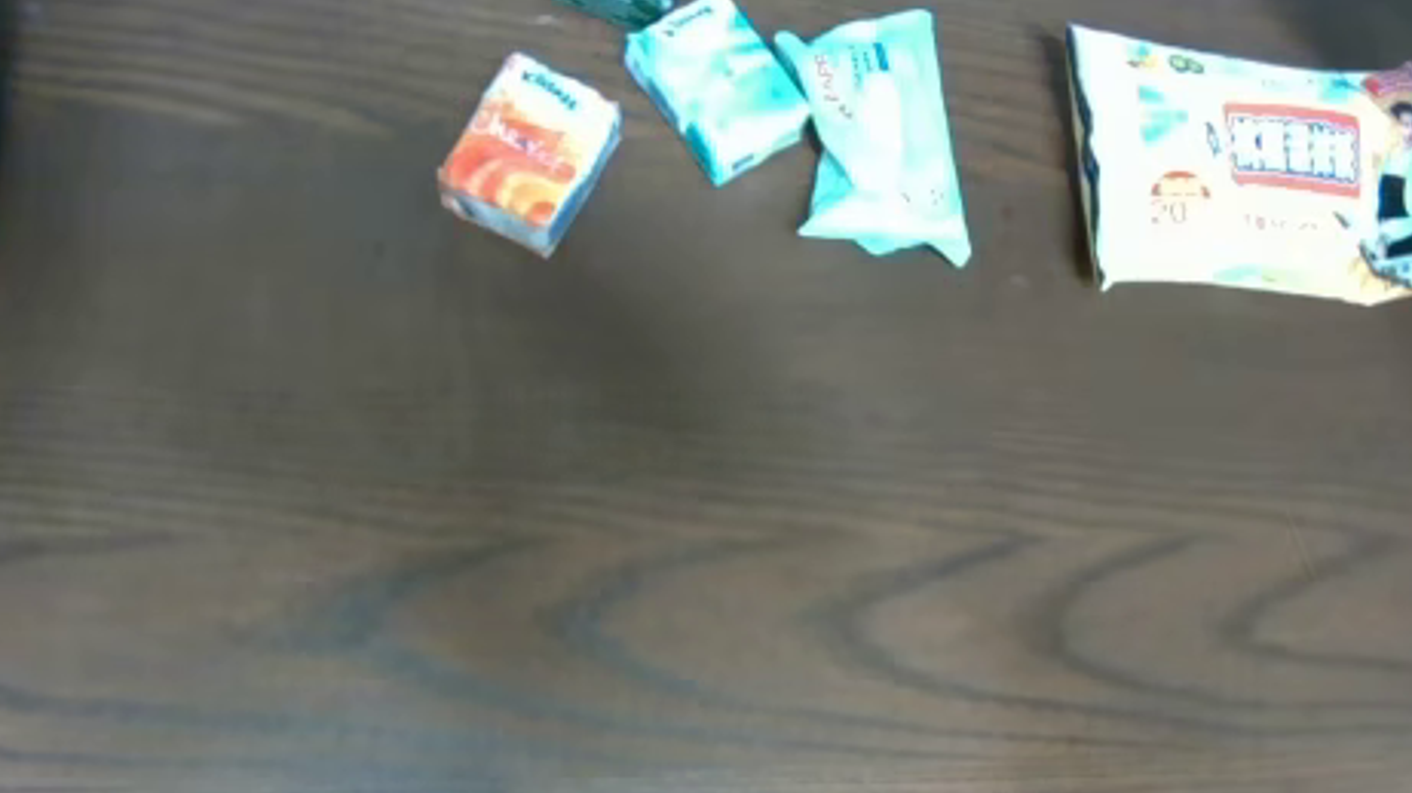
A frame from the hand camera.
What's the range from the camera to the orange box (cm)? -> 41.8
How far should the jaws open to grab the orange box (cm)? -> 5.6
